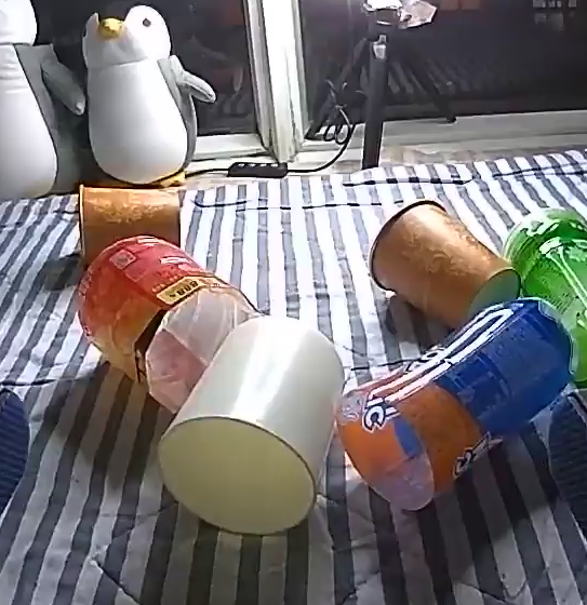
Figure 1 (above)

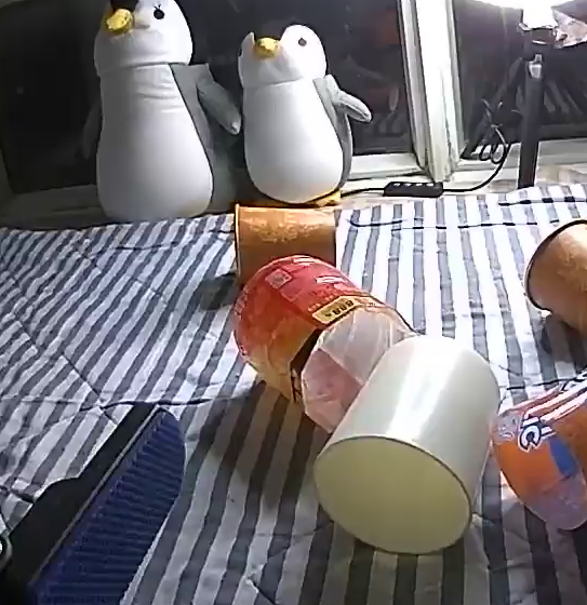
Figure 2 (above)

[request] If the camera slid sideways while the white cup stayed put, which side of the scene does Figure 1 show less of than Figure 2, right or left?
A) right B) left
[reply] B) left
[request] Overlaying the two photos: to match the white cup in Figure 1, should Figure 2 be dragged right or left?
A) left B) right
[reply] A) left
